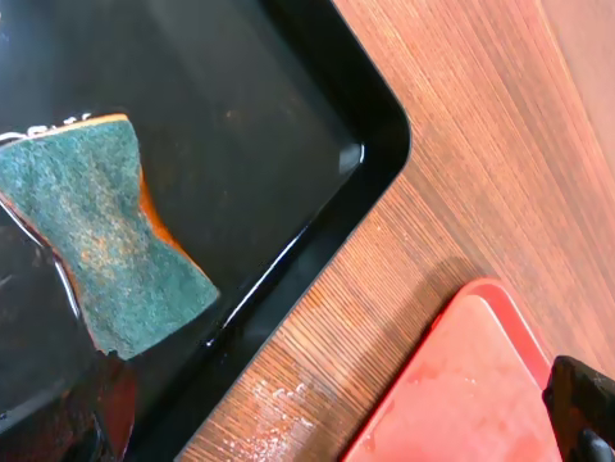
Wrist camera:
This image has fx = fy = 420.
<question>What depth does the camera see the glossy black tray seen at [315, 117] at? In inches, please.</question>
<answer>9.5</answer>
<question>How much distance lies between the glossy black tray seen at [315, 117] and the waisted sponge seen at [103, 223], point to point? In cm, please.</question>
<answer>12.9</answer>
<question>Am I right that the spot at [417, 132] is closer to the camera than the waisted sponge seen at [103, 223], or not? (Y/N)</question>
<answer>N.</answer>
